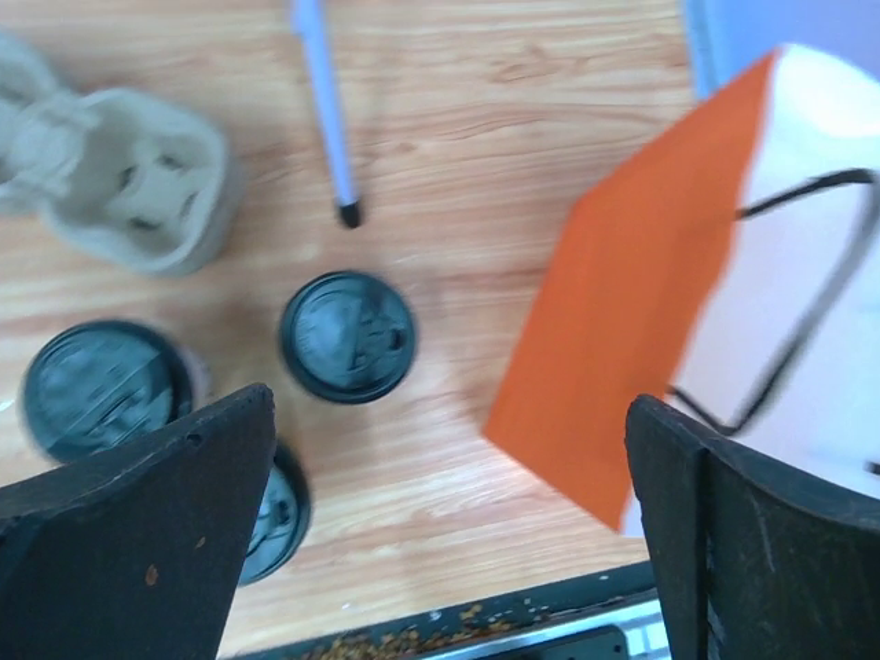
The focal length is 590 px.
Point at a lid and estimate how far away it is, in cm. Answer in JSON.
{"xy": [345, 329], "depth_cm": 40.6}
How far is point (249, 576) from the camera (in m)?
0.33
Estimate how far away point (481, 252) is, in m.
0.49
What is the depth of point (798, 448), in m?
0.28
